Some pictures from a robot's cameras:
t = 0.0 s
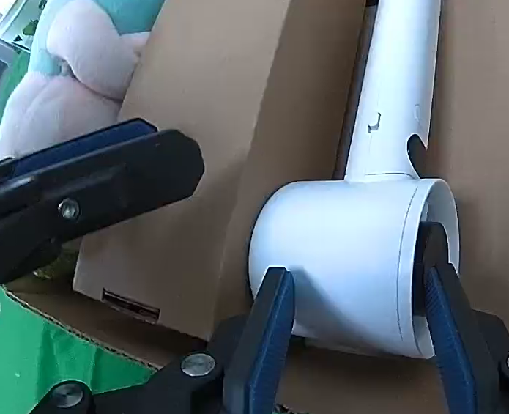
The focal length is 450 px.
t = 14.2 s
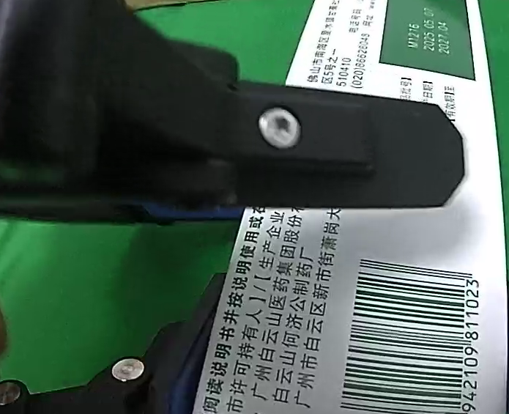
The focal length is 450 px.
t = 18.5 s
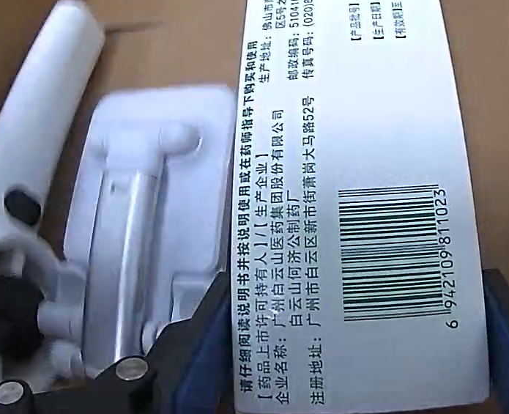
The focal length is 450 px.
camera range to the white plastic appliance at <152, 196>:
15.3 centimetres
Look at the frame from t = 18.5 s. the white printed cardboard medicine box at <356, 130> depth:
12.0 centimetres
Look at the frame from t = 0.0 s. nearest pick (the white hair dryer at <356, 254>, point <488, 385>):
point <488, 385>
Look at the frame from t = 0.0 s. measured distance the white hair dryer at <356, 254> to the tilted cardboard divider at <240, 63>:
8.0 centimetres
